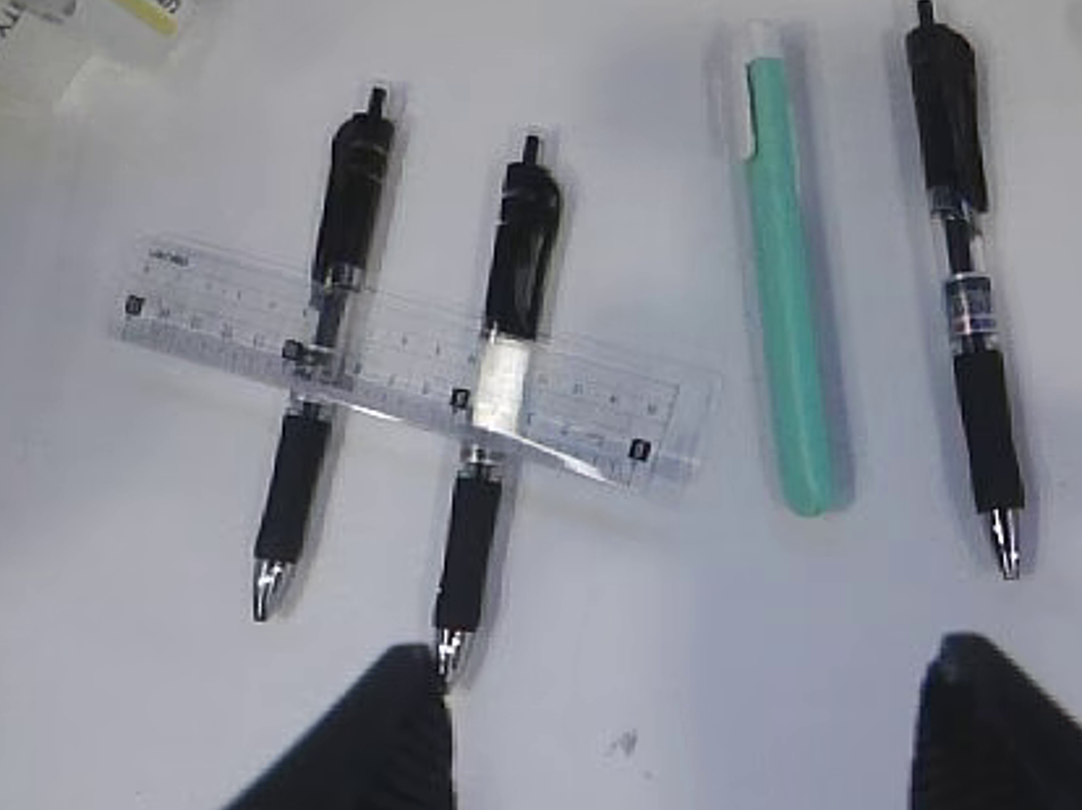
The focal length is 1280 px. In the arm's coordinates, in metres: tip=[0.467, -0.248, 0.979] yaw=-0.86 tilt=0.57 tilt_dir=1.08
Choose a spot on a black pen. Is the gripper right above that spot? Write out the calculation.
Black pen: at (936, 53)
Going straight down, the gripper lands at: (840, 592)
Gap right in the image ≈ 0.026 m
Gap up in the image ≈ 0.133 m
Image right, in the arm's axes = (cos(yaw), sin(yaw)) = (cos(-0.86), sin(-0.86)) = (0.652, -0.758)
Image up, in the arm's axes = (-sin(yaw), cos(yaw)) = (0.758, 0.652)
Move = gap right × image right + gap up × image up = 0.026 × (0.652, -0.758) + 0.133 × (0.758, 0.652) = (0.118, 0.067) m
Target = tip + move = (0.467, -0.248) + (0.118, 0.067) = (0.585, -0.181) m
Length of the move = √(0.118² + 0.067²) = 0.136 m
Lined up (within 0.02 m)? 0.136 ≥ 0.02, so no
